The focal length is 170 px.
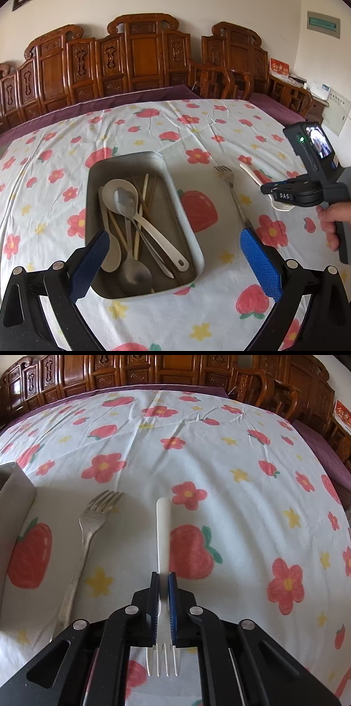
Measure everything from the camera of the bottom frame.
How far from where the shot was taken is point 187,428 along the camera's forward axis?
0.757ft

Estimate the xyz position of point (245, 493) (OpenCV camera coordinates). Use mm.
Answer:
(80, -43, 176)

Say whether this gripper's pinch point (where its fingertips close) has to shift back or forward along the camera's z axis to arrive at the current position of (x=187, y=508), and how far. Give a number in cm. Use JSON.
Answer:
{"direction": "forward", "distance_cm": 3.2}

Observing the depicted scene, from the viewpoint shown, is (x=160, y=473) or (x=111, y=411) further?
(x=111, y=411)

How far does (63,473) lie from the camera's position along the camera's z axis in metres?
0.176

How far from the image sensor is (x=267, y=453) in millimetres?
224

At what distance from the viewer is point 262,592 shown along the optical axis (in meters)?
0.127

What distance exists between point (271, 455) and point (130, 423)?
0.244 m

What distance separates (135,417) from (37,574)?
290mm

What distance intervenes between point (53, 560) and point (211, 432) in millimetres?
277

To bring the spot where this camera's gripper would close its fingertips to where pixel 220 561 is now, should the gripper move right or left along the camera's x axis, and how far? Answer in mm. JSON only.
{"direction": "right", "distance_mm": 47}

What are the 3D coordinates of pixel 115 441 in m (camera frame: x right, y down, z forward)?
(-0.086, -0.133, 0.207)

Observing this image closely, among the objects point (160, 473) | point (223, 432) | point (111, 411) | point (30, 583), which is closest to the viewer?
point (30, 583)

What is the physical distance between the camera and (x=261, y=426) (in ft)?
0.911

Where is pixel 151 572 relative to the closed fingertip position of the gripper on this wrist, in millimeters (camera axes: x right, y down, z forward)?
(-11, -8, 3)

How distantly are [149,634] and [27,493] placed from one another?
207 mm

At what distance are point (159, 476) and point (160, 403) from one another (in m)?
0.249

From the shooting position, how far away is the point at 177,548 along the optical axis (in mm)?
141

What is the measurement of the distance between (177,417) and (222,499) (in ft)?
0.631

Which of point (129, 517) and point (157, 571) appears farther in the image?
point (129, 517)

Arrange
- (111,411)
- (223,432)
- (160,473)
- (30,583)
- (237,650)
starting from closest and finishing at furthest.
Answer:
(237,650) → (30,583) → (160,473) → (223,432) → (111,411)

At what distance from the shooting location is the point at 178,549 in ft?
0.460

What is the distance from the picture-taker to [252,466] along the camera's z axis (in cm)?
20.1

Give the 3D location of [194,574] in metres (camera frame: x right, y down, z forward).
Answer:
(0.015, 0.035, 0.132)

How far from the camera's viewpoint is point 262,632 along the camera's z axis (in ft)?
0.193

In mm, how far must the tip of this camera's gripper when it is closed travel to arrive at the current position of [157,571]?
11

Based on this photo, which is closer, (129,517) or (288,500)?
(129,517)
